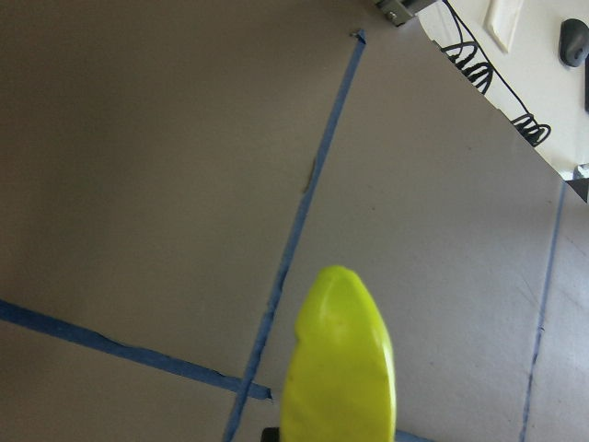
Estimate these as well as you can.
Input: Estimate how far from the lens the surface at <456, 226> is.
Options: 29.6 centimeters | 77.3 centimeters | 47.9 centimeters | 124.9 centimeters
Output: 47.9 centimeters
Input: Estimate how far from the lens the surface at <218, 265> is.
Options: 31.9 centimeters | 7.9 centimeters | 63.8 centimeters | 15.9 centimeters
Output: 31.9 centimeters
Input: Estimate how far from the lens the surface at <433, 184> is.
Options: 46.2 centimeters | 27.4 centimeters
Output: 46.2 centimeters
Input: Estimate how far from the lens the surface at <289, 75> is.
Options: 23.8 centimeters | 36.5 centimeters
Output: 36.5 centimeters
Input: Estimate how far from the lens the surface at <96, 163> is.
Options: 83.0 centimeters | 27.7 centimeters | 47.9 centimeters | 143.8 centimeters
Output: 27.7 centimeters
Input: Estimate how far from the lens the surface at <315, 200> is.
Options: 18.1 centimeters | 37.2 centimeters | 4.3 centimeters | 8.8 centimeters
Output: 37.2 centimeters
